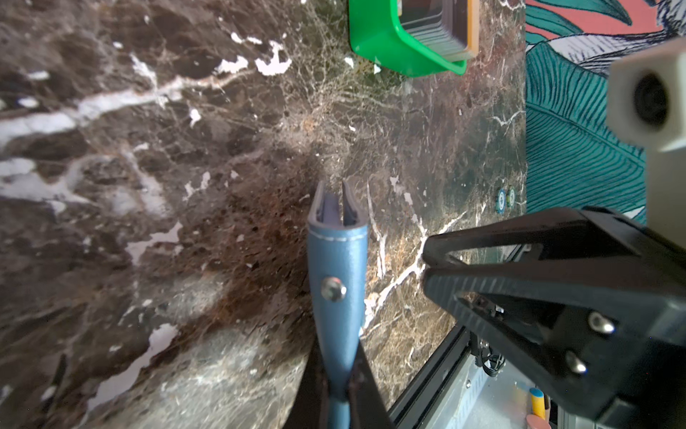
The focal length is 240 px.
Input: Range to pixel 115,370?
Output: 8.8 centimeters
Input: Report the depth value at the credit cards near 434,26.
Output: 14.0 centimeters
Input: What is the direct line distance between the credit cards near 434,26 and pixel 246,151?
Output: 12.7 centimeters
Input: Now determine: pixel 272,375 or the slate-blue card holder near 336,267, which is farther from the camera?
Output: pixel 272,375
Input: Determine the distance from the slate-blue card holder near 336,267 to pixel 135,412.
Output: 10.1 centimeters
Input: For this image, determine the depth of pixel 135,412.
Output: 9.2 centimeters
Input: Estimate the distance from the camera to pixel 97,191.
Output: 8.3 centimeters
